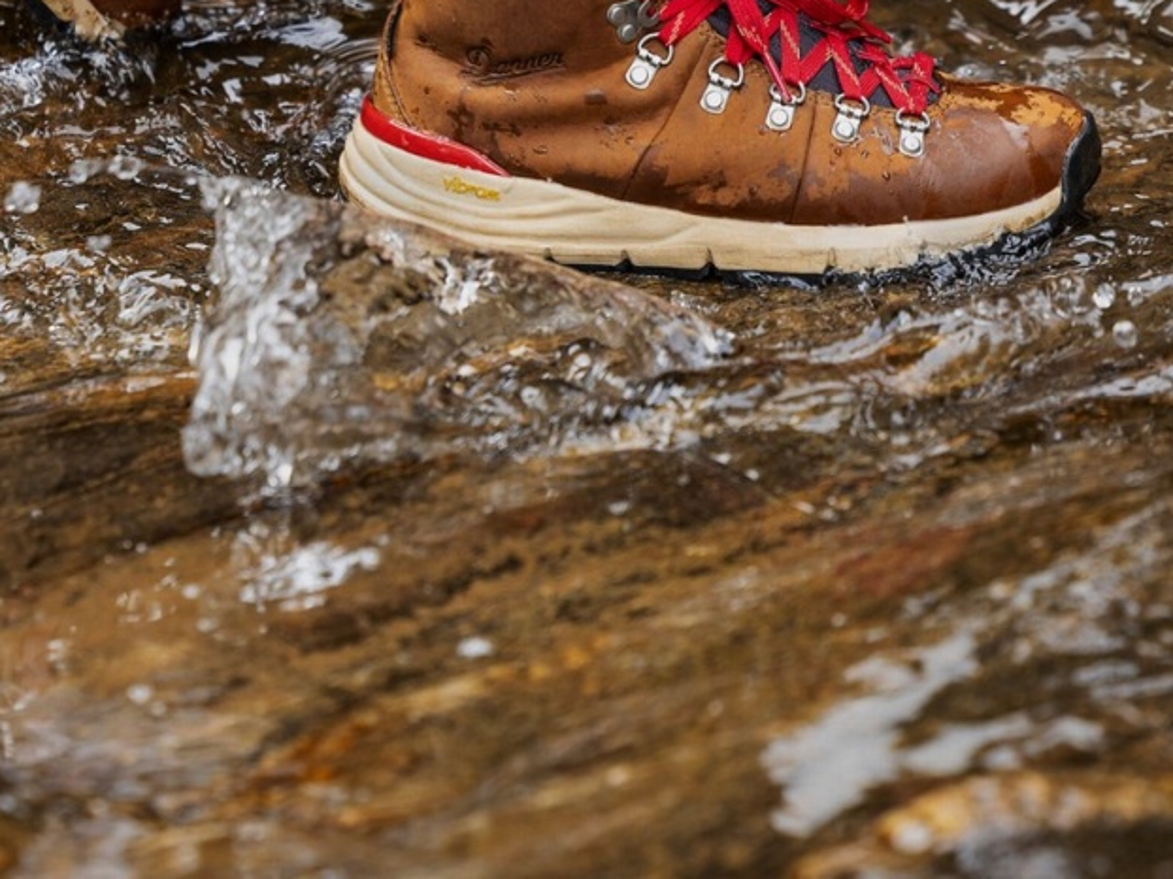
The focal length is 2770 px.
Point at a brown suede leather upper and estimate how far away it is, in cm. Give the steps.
Pixel: (657, 142)
Edges: (391, 29), (1058, 182)
Span in pixels = sqrt((1058 - 391)**2 + (182 - 29)**2) = 684 px
Actual span ~ 27.4 cm
Depth = focal length * actual span / span in pixels = 2770 * 27.4 / 684 = 111.0 cm
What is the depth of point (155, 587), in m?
0.91
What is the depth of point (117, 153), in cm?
120.5
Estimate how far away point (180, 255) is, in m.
1.11
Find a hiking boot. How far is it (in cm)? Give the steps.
Pixel: (691, 100)
Edges: (379, 61), (1092, 157)
Span in pixels = sqrt((1092 - 379)**2 + (157 - 61)**2) = 719 px
Actual span ~ 28.9 cm
Depth = focal length * actual span / span in pixels = 2770 * 28.9 / 719 = 111.3 cm
